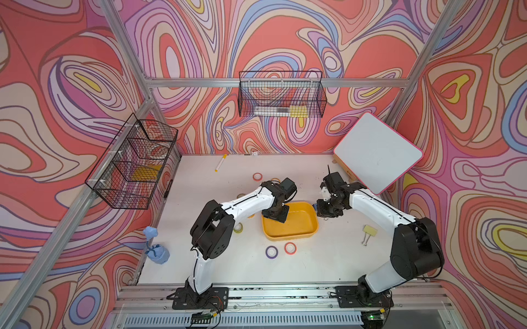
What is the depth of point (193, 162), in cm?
125.9
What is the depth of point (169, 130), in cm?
86.8
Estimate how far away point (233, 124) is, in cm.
110.7
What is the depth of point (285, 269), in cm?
82.7
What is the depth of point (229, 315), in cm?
71.8
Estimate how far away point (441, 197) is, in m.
0.76
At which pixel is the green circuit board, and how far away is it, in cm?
(202, 317), 71.9 cm
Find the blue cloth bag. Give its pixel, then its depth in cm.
(159, 254), 78.5 cm
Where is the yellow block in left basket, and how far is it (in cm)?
(144, 172), 72.4 cm
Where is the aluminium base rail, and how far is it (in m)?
(313, 305), 0.741 m
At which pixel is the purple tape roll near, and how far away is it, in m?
(271, 252), 0.857 m
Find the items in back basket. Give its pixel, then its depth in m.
(260, 110), 0.833 m
